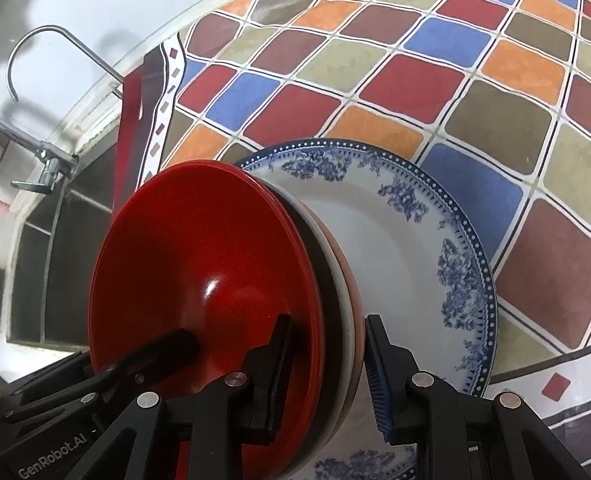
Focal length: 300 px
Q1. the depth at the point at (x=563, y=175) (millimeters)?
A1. 124 mm

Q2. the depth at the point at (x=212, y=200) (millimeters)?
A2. 121 mm

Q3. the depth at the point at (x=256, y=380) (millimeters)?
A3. 78 mm

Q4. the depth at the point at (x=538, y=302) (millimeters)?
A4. 116 mm

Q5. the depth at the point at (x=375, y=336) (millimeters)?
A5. 93 mm

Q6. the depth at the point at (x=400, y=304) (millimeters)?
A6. 132 mm

